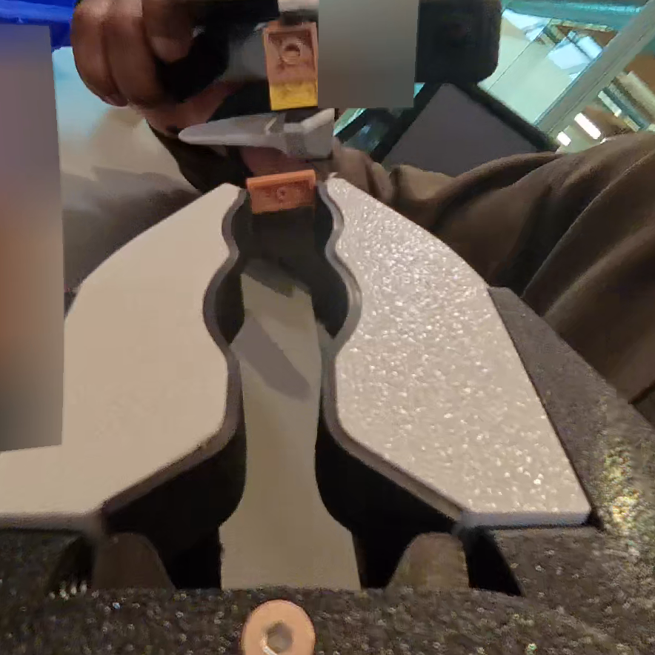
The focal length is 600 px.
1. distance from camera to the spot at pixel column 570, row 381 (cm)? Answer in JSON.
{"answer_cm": 8.4}
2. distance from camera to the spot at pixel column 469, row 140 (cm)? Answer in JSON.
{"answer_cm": 102.5}
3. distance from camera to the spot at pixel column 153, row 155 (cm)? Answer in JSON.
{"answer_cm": 43.2}
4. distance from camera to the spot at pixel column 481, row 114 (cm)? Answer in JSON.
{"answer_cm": 100.8}
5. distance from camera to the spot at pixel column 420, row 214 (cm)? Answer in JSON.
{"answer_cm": 45.1}
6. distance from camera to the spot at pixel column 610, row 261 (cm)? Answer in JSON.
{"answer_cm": 35.8}
